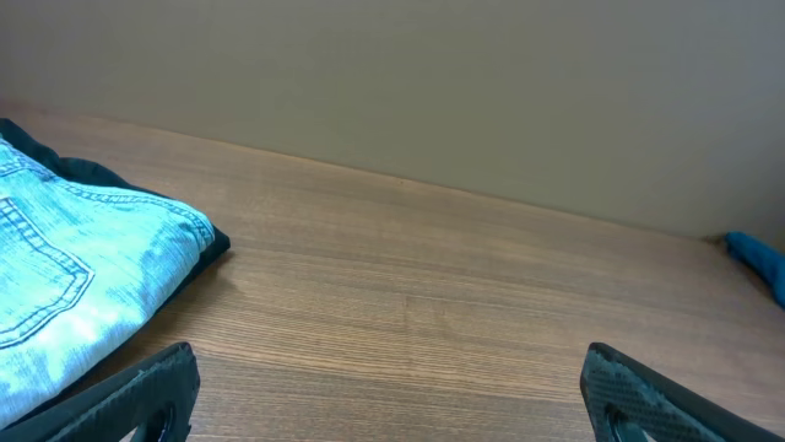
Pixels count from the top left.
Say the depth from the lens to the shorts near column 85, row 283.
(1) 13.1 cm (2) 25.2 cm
(2)

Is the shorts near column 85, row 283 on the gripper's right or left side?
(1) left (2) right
(1)

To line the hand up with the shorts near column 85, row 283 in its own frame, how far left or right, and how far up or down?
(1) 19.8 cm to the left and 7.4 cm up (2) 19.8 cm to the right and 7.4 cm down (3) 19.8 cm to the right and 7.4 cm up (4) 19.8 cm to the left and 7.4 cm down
(4)

